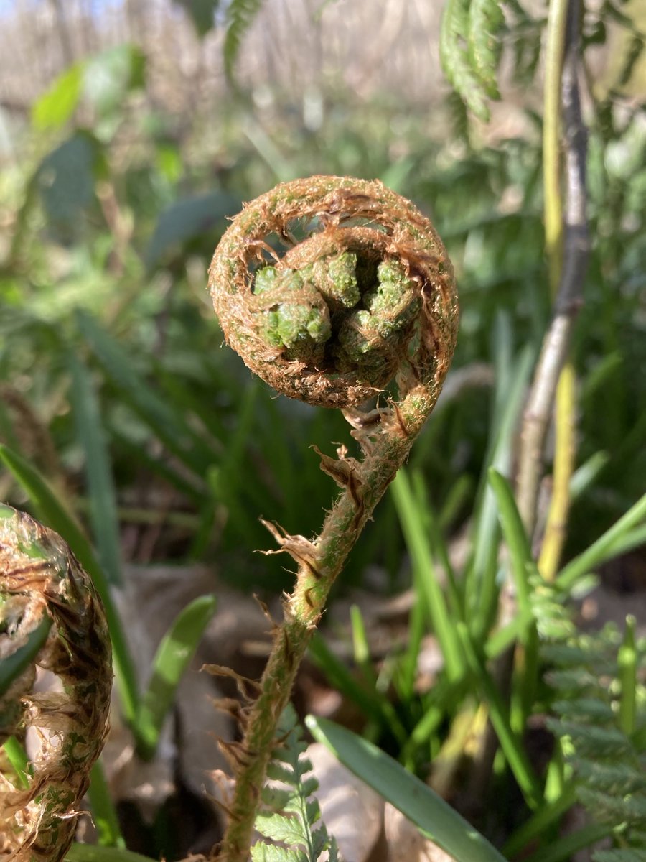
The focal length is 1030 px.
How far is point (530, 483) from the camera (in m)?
0.256
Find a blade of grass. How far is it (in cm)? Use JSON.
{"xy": [486, 497], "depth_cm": 28.9}
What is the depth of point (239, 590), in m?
0.326
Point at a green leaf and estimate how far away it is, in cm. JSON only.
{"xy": [96, 470], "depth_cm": 29.3}
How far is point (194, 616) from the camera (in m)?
0.221
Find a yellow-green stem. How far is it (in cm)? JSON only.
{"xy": [560, 474], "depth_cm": 24.8}
